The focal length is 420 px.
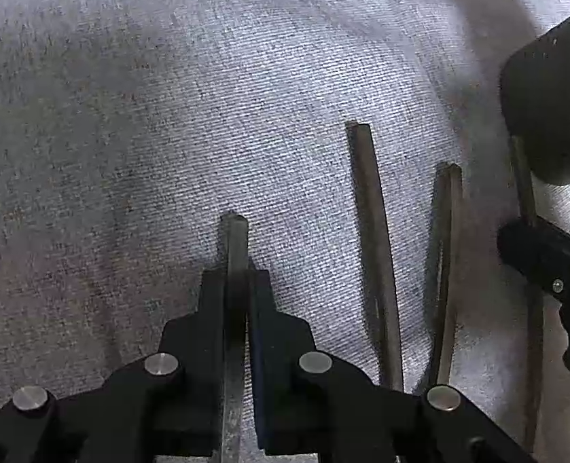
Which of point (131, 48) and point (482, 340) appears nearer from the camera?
point (131, 48)

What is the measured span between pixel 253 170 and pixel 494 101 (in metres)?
0.115

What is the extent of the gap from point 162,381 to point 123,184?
6.2cm

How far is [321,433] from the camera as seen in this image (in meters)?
0.069

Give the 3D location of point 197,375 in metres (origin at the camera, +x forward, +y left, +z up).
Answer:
(0.079, 0.017, -0.029)

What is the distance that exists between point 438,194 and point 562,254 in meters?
0.059

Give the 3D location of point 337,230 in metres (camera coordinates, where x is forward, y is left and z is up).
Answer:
(0.131, -0.017, 0.000)

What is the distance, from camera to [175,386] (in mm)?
74

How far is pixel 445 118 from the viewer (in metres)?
0.150

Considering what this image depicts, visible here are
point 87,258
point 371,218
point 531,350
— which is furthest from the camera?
point 531,350

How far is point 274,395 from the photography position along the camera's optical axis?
0.076 m

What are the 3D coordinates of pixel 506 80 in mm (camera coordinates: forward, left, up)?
(162, -103, 64)

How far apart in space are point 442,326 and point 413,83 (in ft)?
0.293

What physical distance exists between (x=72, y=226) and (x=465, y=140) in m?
0.144

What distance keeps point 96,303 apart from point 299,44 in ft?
0.349

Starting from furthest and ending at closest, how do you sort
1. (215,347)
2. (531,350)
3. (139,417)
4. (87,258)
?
(531,350), (87,258), (215,347), (139,417)

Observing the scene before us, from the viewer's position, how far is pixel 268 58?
0.425 ft

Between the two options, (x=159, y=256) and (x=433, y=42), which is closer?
(x=159, y=256)

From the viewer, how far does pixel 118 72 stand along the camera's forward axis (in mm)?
114

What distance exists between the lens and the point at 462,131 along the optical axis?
152mm

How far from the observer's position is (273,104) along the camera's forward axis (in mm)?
128

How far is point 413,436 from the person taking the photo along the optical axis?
0.230ft

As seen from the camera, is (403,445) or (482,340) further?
(482,340)
